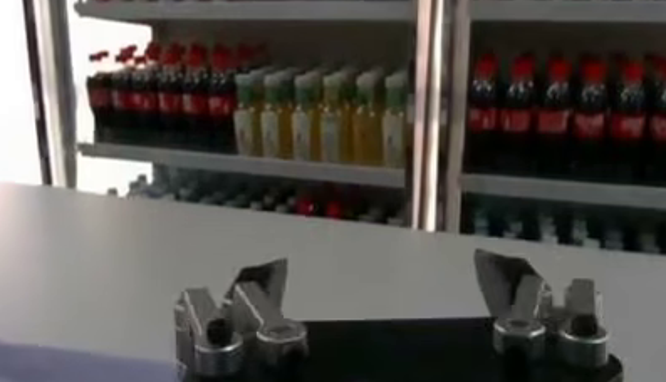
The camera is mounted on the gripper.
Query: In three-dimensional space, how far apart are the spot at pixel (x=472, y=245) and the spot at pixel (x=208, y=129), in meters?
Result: 0.91
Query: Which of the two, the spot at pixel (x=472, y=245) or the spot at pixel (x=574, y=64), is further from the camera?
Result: spot at pixel (x=574, y=64)
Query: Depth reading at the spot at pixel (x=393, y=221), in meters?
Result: 1.31
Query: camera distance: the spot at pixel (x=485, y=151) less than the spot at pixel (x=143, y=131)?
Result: yes
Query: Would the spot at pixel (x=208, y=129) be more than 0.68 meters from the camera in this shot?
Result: yes
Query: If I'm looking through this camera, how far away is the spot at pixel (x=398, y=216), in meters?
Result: 1.37
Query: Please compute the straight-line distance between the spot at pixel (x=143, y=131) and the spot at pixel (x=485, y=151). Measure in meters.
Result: 0.86
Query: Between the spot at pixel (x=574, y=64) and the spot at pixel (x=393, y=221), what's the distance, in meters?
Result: 0.55
